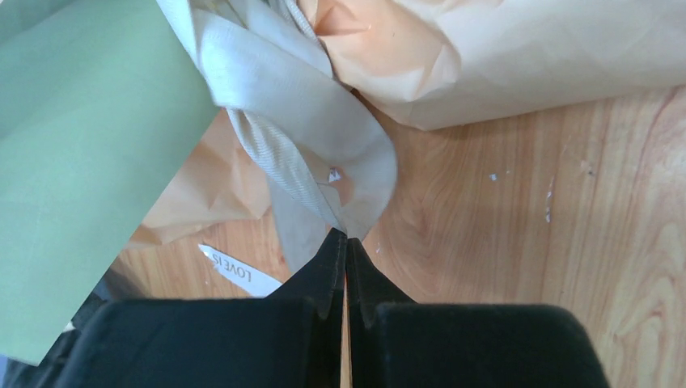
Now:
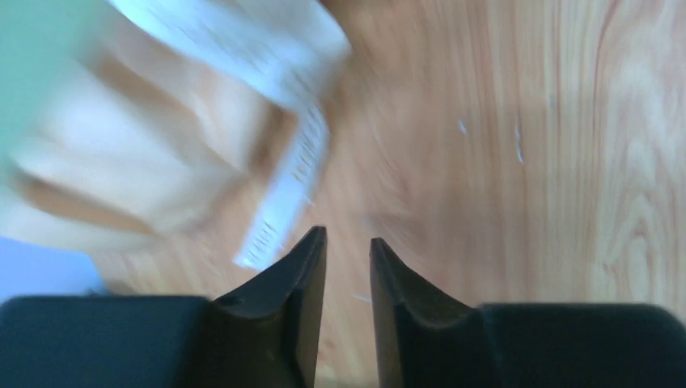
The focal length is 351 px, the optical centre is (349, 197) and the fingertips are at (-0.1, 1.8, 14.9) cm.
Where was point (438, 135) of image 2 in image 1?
[467, 180]
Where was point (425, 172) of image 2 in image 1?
[446, 211]
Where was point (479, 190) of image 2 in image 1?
[499, 241]
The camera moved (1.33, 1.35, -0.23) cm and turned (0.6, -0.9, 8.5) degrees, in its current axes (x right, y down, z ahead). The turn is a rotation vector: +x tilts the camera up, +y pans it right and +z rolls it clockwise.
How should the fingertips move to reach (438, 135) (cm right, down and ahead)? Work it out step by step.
Match in image 1: (467, 180)
Lens distortion: small
Corrected for the turn = (467, 180) rotated by (-0.6, 0.9, -8.5) degrees = (469, 166)
Disparity in x = 469 - 438 = 31 px
Pixels from centre = 469 - 349 = 120 px
Depth = (focal length × move right - pixels from centre × move ahead) / disparity = (351 × 1.33 - 120 × (-0.23)) / 31 = (466.83 - (-27.6)) / 31 = 494.43 / 31 = 15.9 cm
Right of the camera = (x - centre x) × depth / focal length = (438 - 349) × 15.9 / 351 = 4.0 cm
Down from the camera = (y - centre y) × depth / focal length = (135 - 197) × 15.9 / 351 = -2.8 cm
Offset = (right, down, depth) - fingertips = (4.0, -2.8, 15.9) - (-0.1, 1.8, 14.9) = (4.1, -4.6, 1.0) cm
Between the fingers? no
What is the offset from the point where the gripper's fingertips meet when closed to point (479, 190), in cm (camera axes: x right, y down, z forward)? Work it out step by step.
Match in image 1: (499, 241)
Lens distortion: small
Corrected for the turn = (499, 241) rotated by (-0.6, 0.9, -8.5) degrees = (511, 222)
Disparity in x = 511 - 479 = 32 px
Pixels from centre = 511 - 349 = 162 px
Depth = (focal length × move right - pixels from centre × move ahead) / disparity = (351 × 1.33 - 162 × (-0.23)) / 32 = (466.83 - (-37.26)) / 32 = 504.09 / 32 = 15.8 cm
Right of the camera = (x - centre x) × depth / focal length = (479 - 349) × 15.8 / 351 = 5.9 cm
Down from the camera = (y - centre y) × depth / focal length = (190 - 197) × 15.8 / 351 = -0.3 cm
Offset = (right, down, depth) - fingertips = (5.9, -0.3, 15.8) - (-0.1, 1.8, 14.9) = (6.0, -2.1, 0.9) cm
Between the fingers? no
